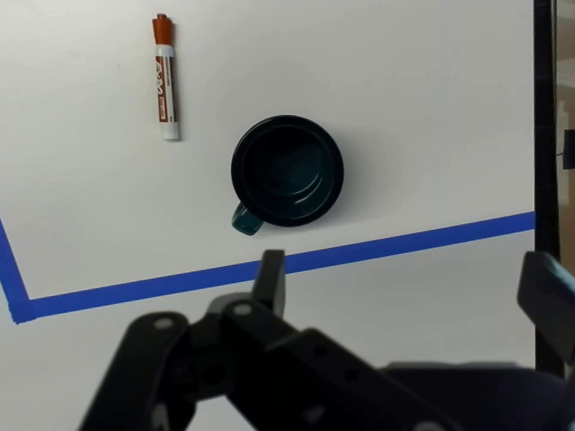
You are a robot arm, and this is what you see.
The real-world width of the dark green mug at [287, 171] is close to 0.103 meters.
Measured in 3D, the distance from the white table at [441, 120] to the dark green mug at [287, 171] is 0.183 meters.
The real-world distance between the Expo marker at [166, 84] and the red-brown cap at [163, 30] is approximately 0.051 meters.
